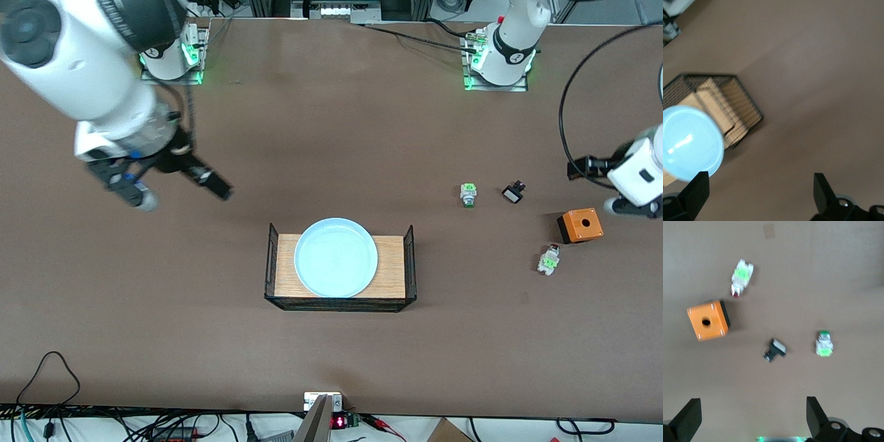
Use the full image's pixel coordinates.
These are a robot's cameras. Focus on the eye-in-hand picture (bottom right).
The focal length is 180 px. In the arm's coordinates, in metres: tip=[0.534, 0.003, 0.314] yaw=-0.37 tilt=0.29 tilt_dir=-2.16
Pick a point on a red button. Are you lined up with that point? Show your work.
Red button: at (742, 276)
Going straight down, the gripper lands at: (769, 312)
Error right in the image ~ -0.061 m
Error up in the image ~ 0.094 m
Image right, in the arm's axes = (cos(yaw), sin(yaw)) = (cos(-0.37), sin(-0.37)) = (0.932, -0.362)
Image up, in the arm's axes = (-sin(yaw), cos(yaw)) = (0.362, 0.932)
Move = error right * image right + error up * image up = -0.061 * (0.932, -0.362) + 0.094 * (0.362, 0.932) = (-0.023, 0.110) m
Target = tip + move = (0.534, 0.003) + (-0.023, 0.110) = (0.511, 0.113) m
Length of the move = sqrt((-0.023)**2 + 0.110**2) = 0.112 m
Lined up (within 0.02 m)? 0.112 >= 0.02, so no
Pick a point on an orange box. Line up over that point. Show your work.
Orange box: at (708, 319)
Going straight down, the gripper lands at: (769, 312)
Error right in the image ~ -0.143 m
Error up in the image ~ -0.001 m
Image right, in the arm's axes = (cos(yaw), sin(yaw)) = (cos(-0.37), sin(-0.37)) = (0.932, -0.362)
Image up, in the arm's axes = (-sin(yaw), cos(yaw)) = (0.362, 0.932)
Move = error right * image right + error up * image up = -0.143 * (0.932, -0.362) + (-0.001) * (0.362, 0.932) = (-0.134, 0.051) m
Target = tip + move = (0.534, 0.003) + (-0.134, 0.051) = (0.400, 0.054) m
Length of the move = sqrt((-0.134)**2 + 0.051**2) = 0.143 m
Lined up to begin with (within 0.02 m)? 0.143 >= 0.02, so no
